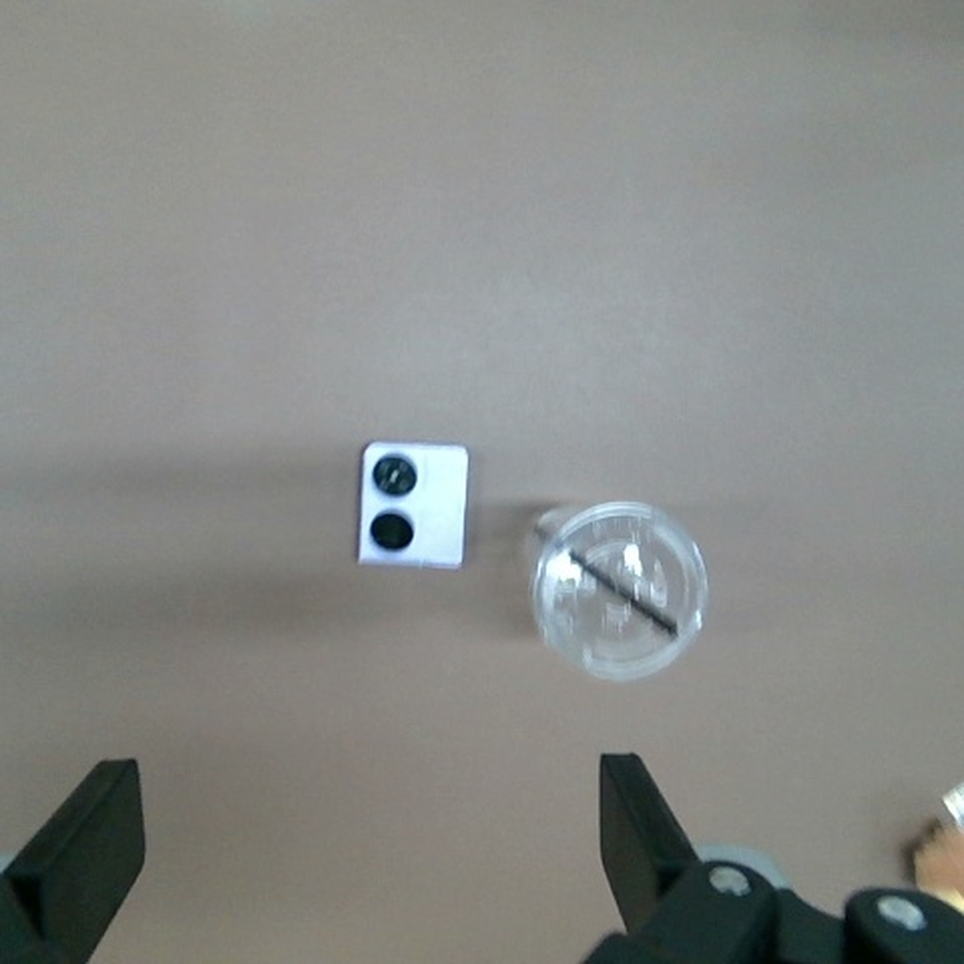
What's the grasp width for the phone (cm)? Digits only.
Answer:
8
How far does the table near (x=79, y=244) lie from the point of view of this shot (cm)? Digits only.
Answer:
54
